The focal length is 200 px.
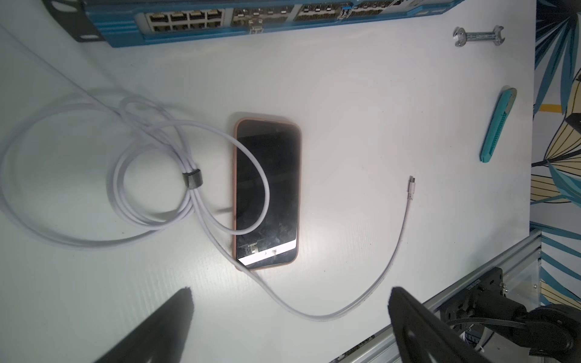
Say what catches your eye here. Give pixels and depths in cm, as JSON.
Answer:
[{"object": "black mounting plate", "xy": [484, 287], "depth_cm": 40.3}, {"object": "dark clip", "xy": [191, 179], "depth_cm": 18.2}]

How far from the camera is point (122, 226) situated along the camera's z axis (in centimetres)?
17.6

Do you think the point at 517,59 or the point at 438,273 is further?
the point at 517,59

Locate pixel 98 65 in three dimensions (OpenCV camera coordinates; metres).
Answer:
(-0.154, -0.087, 0.163)

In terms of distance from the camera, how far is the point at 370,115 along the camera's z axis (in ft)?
0.91

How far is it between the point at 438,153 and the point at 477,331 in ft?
1.24

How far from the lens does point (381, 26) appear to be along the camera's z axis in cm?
27.5

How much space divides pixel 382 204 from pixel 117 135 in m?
0.32

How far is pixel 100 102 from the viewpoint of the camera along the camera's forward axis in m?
0.16

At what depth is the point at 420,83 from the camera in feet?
1.03

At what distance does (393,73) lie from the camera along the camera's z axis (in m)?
0.29

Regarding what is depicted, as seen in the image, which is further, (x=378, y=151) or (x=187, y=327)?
(x=378, y=151)

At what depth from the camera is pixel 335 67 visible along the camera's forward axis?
0.25m

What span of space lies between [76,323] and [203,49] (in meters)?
0.25

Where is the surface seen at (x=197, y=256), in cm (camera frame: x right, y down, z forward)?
(-9.2, 7.1, 20.3)

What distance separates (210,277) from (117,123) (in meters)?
0.16

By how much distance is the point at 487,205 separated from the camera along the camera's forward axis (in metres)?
0.42

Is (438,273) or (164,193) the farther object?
(438,273)
